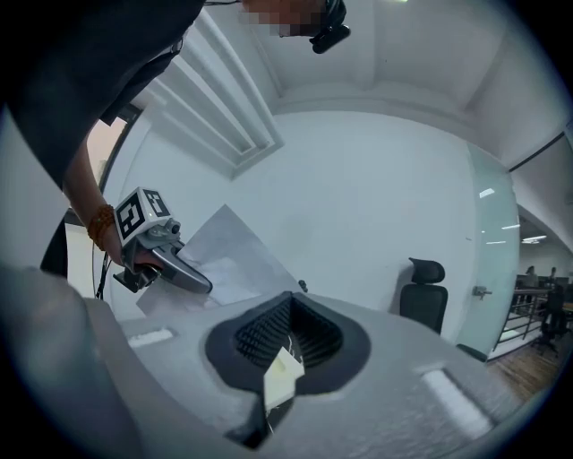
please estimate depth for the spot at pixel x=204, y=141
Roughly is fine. Maybe 1086mm.
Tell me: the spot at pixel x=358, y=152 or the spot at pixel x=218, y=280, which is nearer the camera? The spot at pixel x=218, y=280 is closest.
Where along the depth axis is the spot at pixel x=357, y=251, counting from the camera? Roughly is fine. Somewhere near 950mm.
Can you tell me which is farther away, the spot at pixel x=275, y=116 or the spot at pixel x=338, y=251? The farther one is the spot at pixel x=275, y=116.
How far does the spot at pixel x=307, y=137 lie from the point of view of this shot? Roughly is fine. Around 1262mm.
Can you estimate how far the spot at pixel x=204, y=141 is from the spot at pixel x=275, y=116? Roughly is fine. Around 959mm.
